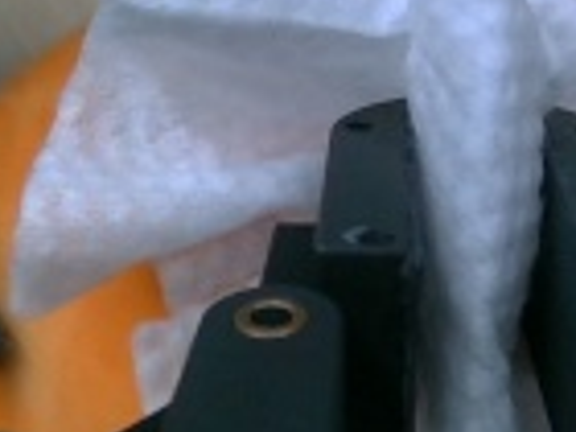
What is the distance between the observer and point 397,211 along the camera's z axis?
0.077 m

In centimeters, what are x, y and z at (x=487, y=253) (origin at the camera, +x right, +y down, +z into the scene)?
(1.9, 0.3, 8.4)

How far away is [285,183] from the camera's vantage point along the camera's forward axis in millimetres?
108

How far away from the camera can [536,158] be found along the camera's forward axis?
0.087 meters

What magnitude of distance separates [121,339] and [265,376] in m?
0.058

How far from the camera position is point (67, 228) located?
10.4cm

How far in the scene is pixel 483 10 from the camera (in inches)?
3.41

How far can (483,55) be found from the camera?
8.6cm

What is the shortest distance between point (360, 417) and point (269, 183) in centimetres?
3.9

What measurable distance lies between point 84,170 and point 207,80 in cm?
1.8

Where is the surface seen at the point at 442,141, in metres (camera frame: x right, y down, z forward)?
(0.016, -0.007, 0.088)

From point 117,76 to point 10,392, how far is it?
0.041 metres

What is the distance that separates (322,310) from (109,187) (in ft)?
0.148

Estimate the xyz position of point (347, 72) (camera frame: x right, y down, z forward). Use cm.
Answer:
(0.7, -1.7, 10.3)

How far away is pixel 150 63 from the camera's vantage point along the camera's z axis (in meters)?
0.111

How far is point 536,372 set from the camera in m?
0.088

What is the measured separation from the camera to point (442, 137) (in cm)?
8.8
